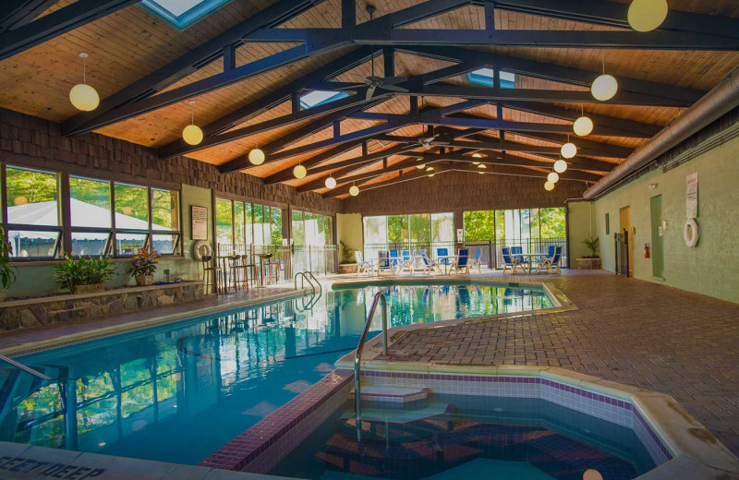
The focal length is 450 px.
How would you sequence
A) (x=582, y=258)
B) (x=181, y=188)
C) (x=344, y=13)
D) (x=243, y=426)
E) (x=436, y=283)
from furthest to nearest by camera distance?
(x=582, y=258), (x=436, y=283), (x=181, y=188), (x=344, y=13), (x=243, y=426)

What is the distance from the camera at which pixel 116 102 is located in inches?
253

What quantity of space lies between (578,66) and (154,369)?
6.56 metres

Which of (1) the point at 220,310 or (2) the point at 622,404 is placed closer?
(2) the point at 622,404

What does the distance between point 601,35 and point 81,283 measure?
25.5 ft

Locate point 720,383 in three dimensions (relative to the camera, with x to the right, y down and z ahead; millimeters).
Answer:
(2142, 875, 2721)

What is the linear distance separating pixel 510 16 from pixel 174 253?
7.63m

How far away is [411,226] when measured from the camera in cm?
1727

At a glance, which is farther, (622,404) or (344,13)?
(344,13)

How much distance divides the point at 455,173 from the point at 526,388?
1373cm

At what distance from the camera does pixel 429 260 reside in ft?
51.3

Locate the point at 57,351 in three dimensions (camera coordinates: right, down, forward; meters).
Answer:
(-3.43, 1.22, 4.91)

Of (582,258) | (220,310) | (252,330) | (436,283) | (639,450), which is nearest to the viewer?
(639,450)

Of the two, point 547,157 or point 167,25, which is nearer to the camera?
point 167,25

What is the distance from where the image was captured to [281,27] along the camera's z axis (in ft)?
20.2

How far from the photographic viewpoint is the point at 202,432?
2.82m

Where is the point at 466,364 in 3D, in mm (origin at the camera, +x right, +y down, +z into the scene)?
(718, 924, 3322)

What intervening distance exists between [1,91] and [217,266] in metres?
5.47

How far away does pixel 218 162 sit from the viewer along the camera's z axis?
1070cm

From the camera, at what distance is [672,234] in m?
8.09

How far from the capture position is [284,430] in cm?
250

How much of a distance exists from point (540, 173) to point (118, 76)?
494 inches

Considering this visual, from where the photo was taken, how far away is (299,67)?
746cm
